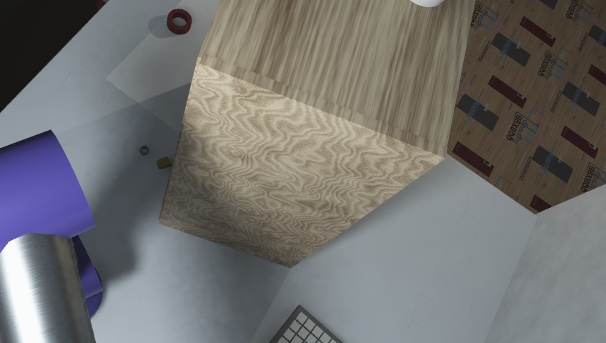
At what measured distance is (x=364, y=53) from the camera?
64.1 cm

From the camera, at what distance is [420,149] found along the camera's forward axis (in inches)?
24.57

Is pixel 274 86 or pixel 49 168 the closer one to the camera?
pixel 49 168

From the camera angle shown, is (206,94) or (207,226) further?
(207,226)

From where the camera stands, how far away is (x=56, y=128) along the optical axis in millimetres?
1144

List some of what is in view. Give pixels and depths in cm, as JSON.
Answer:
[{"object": "plug", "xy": [164, 162], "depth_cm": 116.6}]

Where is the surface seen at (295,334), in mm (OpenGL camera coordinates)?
(-14, -293, -1128)

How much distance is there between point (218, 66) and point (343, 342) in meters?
0.723

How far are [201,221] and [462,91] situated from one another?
152.8cm

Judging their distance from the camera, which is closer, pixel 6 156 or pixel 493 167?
pixel 6 156

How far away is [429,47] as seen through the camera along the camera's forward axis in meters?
0.667

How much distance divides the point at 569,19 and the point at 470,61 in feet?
1.821

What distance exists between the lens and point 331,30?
2.098 feet

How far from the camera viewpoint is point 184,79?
124.5 centimetres

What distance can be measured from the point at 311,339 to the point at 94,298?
0.385 metres

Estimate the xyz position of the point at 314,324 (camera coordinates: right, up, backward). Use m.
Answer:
(0.020, -0.278, -1.140)

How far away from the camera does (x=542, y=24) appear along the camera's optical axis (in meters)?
2.540

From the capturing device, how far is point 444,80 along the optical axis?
2.158 ft
